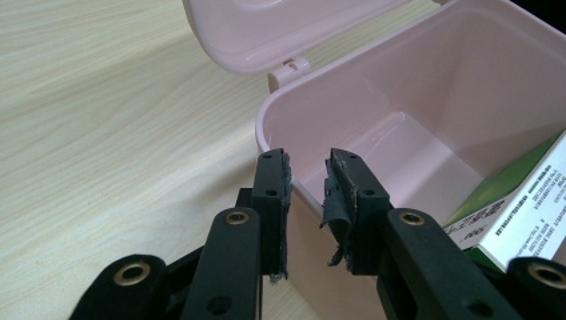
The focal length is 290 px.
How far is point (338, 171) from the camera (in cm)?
9.4
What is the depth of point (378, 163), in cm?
27.0
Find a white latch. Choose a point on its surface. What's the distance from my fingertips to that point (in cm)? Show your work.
Where the fingertips would meet: pixel (307, 179), depth ~ 11.4 cm
White latch: pixel (295, 68), depth ~ 13.1 cm
Ahead = object depth - fingertip depth = 13.1 - 11.4 = 1.7 cm
Right of the fingertips ~ -0.4 cm
Down from the fingertips ~ -4.9 cm
Total distance = sqrt(ahead**2 + right**2 + down**2) = sqrt(1.7**2 + (-0.4)**2 + (-4.9)**2) = 5.2 cm
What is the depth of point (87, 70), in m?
0.278
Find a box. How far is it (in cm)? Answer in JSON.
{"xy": [506, 223], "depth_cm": 14.8}
